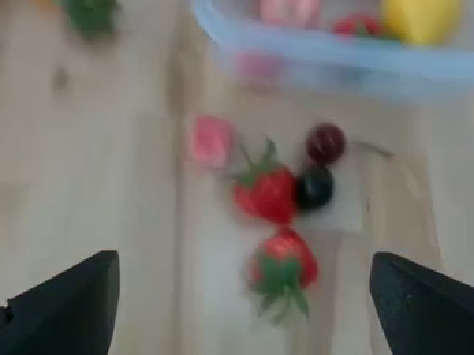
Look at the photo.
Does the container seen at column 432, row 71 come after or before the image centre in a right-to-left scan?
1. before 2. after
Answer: 1
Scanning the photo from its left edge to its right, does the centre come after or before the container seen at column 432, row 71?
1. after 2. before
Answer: 2
